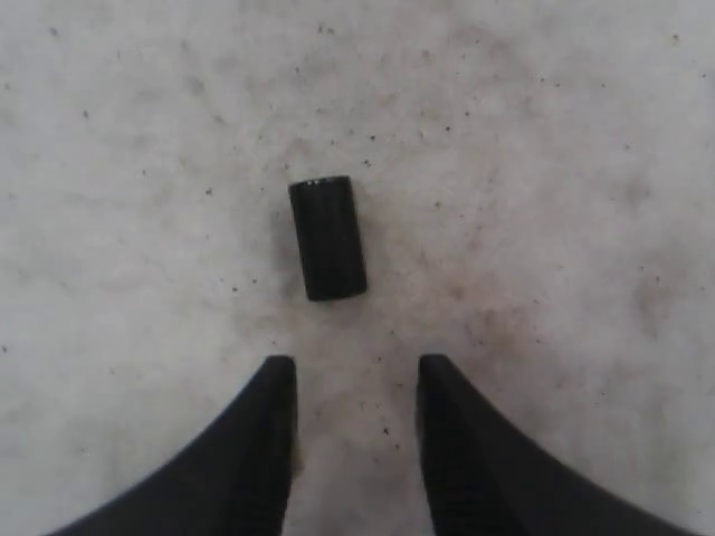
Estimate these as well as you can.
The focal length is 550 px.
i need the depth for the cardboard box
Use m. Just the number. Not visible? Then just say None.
None

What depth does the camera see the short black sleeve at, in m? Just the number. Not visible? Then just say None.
0.148

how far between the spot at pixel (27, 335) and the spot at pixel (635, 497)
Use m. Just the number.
0.191

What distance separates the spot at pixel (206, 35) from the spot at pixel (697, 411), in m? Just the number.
0.189

